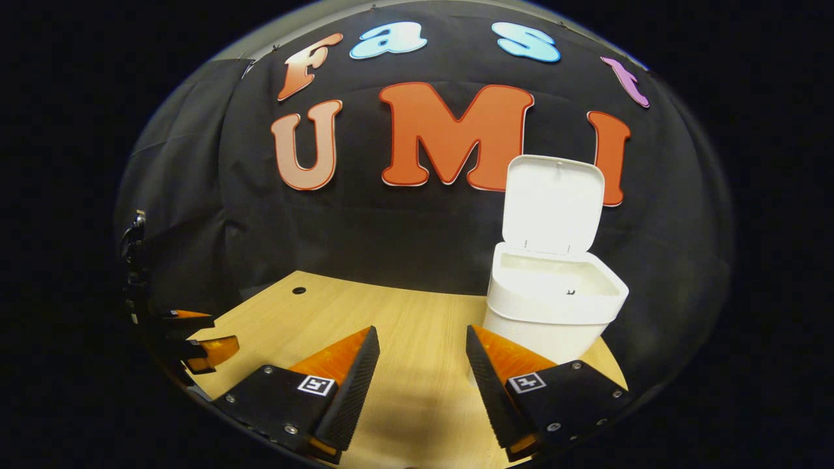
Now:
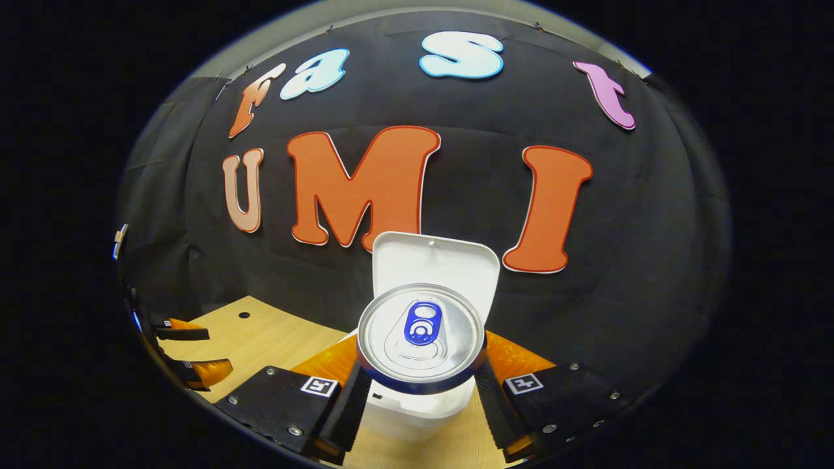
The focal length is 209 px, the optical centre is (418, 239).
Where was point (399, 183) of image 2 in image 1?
[500, 128]
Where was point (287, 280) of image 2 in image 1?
[362, 236]
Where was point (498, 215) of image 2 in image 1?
hidden
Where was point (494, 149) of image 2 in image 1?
[569, 109]
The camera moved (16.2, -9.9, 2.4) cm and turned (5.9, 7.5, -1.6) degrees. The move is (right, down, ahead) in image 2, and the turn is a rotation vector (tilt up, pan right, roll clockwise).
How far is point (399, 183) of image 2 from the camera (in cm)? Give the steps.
Same point in image 1: (500, 128)
Lens distortion: too large to triangulate
Depth: about 37.0 cm
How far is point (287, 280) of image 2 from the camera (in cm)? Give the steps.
Same point in image 1: (362, 236)
Lens distortion: too large to triangulate
Depth: about 53.9 cm
